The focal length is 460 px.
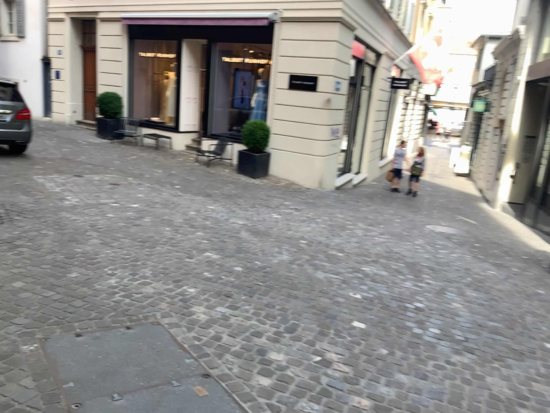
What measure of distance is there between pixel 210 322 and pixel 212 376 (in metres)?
0.67

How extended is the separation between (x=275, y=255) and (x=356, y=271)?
2.84ft

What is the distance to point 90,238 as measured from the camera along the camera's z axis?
462 cm

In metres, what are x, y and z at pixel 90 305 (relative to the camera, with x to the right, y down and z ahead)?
(-1.23, 0.67, 3.12)

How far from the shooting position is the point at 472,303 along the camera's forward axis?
4.22m

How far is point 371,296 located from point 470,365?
46.1 inches

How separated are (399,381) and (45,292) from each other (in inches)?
95.7

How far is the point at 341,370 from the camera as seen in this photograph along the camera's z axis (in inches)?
105

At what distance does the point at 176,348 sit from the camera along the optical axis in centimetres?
268

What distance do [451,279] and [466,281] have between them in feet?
0.54

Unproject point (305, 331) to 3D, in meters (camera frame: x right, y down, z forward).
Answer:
(0.24, 0.85, 3.12)

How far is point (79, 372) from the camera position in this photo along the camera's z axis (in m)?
2.31

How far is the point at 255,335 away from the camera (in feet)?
9.73

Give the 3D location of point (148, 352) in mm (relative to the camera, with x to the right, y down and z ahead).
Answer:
(-693, 827, 2594)

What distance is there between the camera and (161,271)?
395cm

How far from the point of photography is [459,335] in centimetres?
339

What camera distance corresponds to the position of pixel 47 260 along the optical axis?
3.87 m
